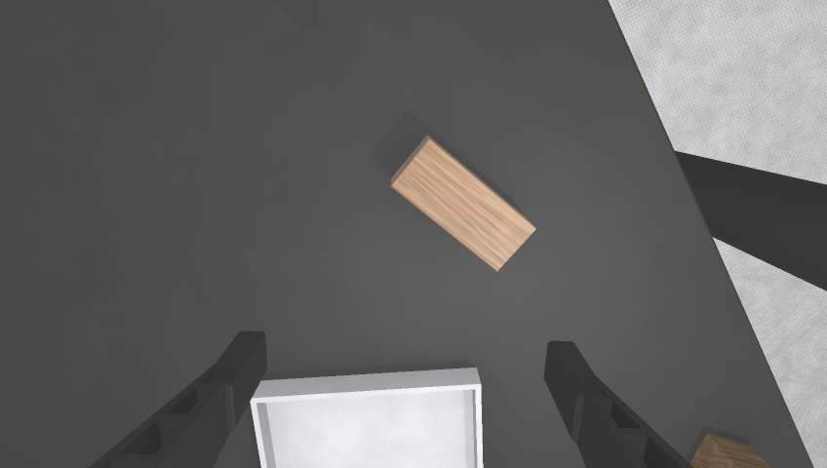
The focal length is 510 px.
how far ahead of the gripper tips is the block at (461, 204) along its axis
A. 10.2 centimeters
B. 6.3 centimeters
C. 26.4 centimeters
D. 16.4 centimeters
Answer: D. 16.4 centimeters
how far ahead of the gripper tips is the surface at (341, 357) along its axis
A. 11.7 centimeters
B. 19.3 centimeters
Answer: B. 19.3 centimeters
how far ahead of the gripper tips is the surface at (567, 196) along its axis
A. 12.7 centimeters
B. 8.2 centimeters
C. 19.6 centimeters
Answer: C. 19.6 centimeters
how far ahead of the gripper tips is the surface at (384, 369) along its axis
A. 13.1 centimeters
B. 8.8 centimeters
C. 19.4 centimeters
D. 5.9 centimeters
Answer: C. 19.4 centimeters
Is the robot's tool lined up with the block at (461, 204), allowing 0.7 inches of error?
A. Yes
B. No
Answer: B. No
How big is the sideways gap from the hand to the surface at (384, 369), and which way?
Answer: left by 1.9 centimeters
